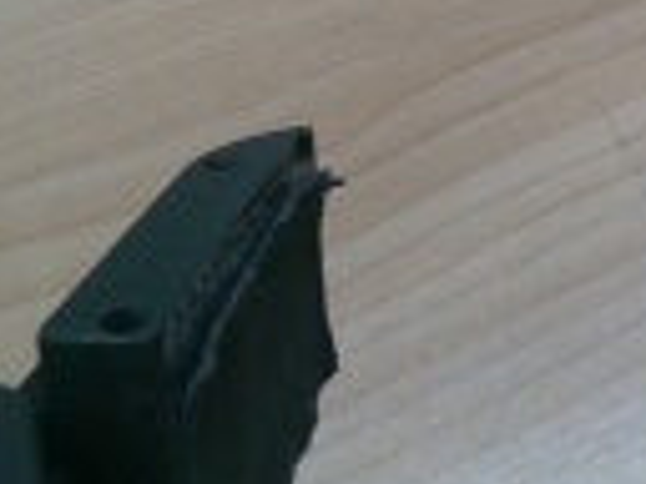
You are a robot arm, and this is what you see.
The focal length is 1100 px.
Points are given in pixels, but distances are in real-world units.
the spot at column 618, row 315 to the spot at column 345, row 168 straight line:
0.06 metres
the spot at column 199, row 461 depth estimate:
0.07 metres
the spot at column 618, row 476 distance from lens:
0.17 metres
distance from camera to the spot at column 345, row 168:
0.21 metres
